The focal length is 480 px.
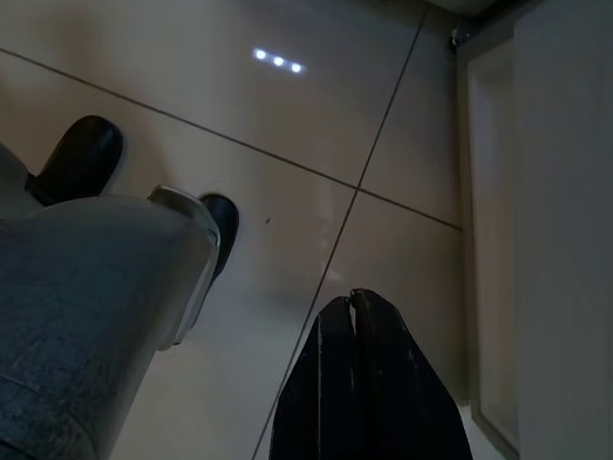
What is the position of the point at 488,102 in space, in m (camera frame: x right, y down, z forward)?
(0.217, -0.152, 0.553)

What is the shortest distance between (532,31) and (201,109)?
1.303 ft

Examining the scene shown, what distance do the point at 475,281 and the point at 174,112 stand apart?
0.456 m

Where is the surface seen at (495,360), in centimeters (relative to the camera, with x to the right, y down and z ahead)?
(23.8, 16.5, 58.8)

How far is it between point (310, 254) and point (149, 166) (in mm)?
245

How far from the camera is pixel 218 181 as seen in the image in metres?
0.629

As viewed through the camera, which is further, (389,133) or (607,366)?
(389,133)

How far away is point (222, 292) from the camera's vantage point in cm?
64.3

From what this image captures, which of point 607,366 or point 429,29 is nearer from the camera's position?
point 607,366

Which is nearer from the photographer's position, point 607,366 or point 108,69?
point 607,366

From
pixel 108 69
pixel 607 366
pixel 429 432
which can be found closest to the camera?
pixel 429 432

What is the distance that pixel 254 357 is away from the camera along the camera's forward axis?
65.3 cm

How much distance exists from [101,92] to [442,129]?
0.456 meters

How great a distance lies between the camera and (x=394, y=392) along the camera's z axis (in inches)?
2.82

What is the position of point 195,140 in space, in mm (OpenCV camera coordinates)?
(-148, -119, 620)

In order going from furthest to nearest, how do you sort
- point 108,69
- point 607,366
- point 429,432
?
point 108,69 > point 607,366 > point 429,432

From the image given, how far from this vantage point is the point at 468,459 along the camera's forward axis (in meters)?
0.066

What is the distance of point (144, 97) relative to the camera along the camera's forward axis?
1.988 feet

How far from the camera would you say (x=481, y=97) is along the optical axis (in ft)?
1.847

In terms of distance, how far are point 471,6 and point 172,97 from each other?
397mm

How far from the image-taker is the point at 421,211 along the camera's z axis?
2.161 ft

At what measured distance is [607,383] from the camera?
0.359m

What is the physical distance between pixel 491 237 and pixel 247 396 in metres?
0.389
